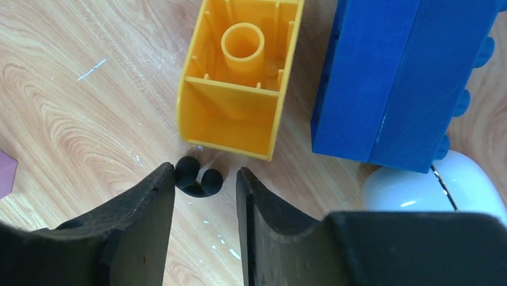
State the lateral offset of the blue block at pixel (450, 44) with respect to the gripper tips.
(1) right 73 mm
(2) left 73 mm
1
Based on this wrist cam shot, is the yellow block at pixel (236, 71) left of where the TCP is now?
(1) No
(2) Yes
1
